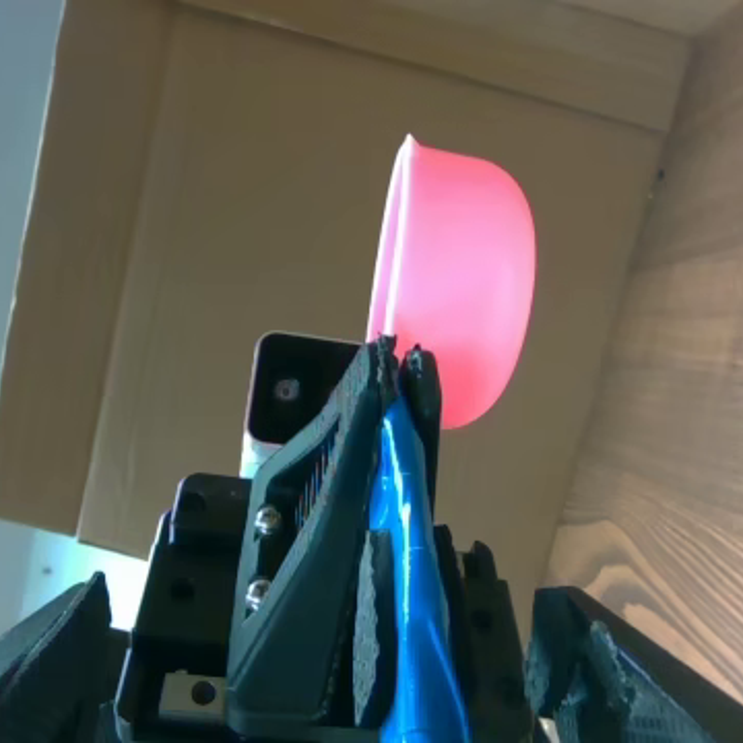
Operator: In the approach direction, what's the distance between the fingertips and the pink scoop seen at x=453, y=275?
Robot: Roughly 3.0 in.
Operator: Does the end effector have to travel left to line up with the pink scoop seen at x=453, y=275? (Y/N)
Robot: N.
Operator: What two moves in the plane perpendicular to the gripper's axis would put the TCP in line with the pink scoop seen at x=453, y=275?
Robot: Right: 1.1 in and up: 1.1 in.
